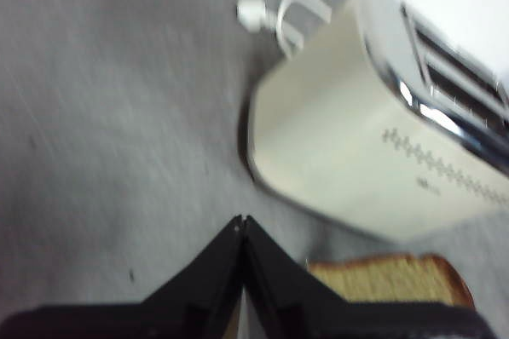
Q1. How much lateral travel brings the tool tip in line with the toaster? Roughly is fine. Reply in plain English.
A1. Best guess: 99 mm to the right.

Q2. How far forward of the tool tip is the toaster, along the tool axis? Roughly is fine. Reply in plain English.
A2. The toaster is 168 mm ahead.

